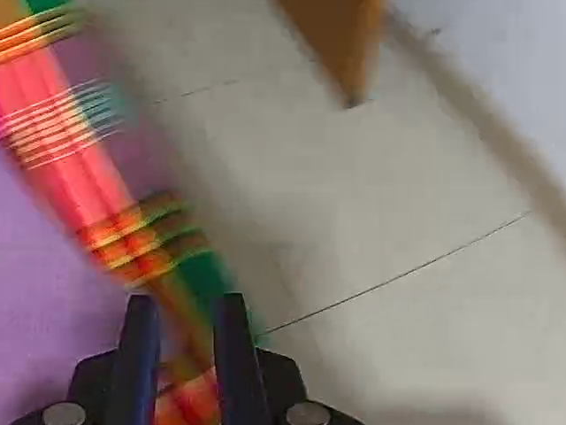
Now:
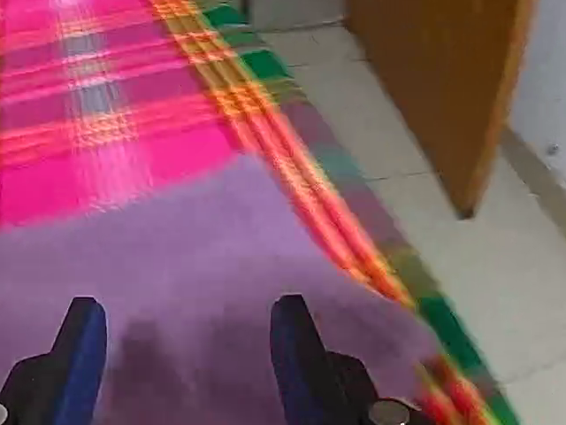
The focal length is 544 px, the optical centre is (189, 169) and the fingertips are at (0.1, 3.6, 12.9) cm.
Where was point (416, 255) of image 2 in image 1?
[179, 207]
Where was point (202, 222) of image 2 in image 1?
out of view
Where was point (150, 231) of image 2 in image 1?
out of view
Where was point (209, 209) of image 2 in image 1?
out of view
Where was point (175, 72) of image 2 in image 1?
out of view
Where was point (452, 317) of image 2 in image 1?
[216, 281]
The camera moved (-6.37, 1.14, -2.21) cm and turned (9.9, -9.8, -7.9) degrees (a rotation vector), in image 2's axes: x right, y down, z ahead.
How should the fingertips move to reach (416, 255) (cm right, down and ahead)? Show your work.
Same point in image 1: (179, 207)
Lens distortion: too large to triangulate
Depth ≈ 19.4 cm
Right of the camera ≈ 8.7 cm
Down from the camera ≈ 3.3 cm
Offset = (right, down, depth) - fingertips = (8.7, 3.3, 19.4) - (0.1, 3.6, 12.9) = (8.6, -0.3, 6.5) cm
If I closed now, would that point be between the fingertips? no
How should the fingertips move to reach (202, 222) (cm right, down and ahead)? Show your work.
Same point in image 1: out of view, so can't triangulate
Depth ≈ 20.0 cm
Right of the camera = (x - centre x) * depth / focal length = (202 - 189) * 20.0 / 544 = 0.5 cm
Down from the camera = (y - centre y) * depth / focal length = (222 - 169) * 20.0 / 544 = 1.9 cm
Offset = (right, down, depth) - fingertips = (0.5, 1.9, 20.0) - (0.1, 3.6, 12.9) = (0.4, -1.7, 7.1) cm
If I closed now, would that point be between the fingertips? no
